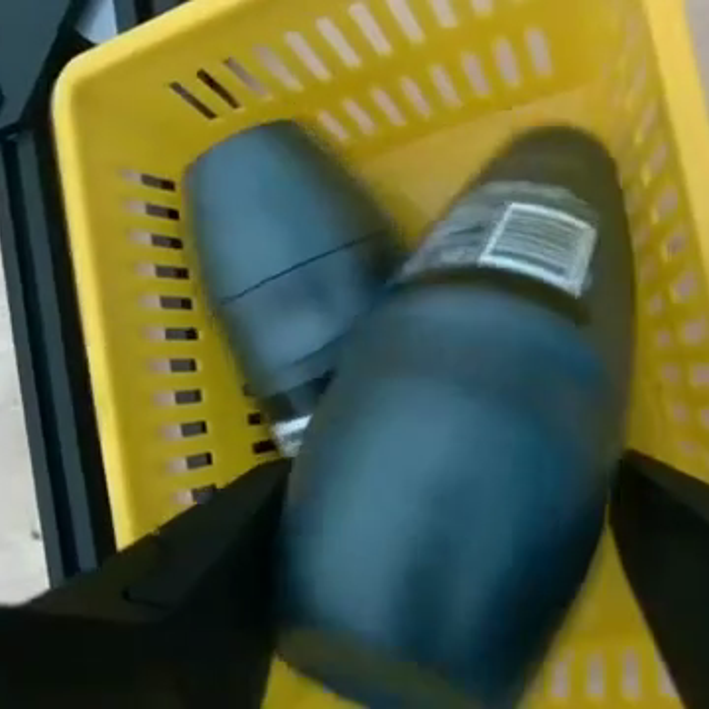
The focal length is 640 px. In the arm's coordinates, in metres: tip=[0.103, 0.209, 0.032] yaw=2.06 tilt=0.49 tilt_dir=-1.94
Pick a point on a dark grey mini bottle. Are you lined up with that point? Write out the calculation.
Dark grey mini bottle: pixel (444, 453)
Spot straight below the gripper: (450, 472)
Error right in the picture ≈ 0.007 m
Error up in the picture ≈ 0.007 m
Picture right, in the arm's axes = (cos(yaw), sin(yaw)) = (cos(2.06), sin(2.06)) = (-0.470, 0.883)
Picture up, in the arm's axes = (-sin(yaw), cos(yaw)) = (-0.883, -0.470)
Move = error right × picture right + error up × picture up = 0.007 × (-0.470, 0.883) + 0.007 × (-0.883, -0.470) = (-0.009, 0.003) m
Target = tip + move = (0.103, 0.209) + (-0.009, 0.003) = (0.094, 0.212) m
Length of the move = √((-0.009)² + 0.003²) = 0.009 m
Lined up (within 0.02 m)? 0.009 < 0.02, so yes
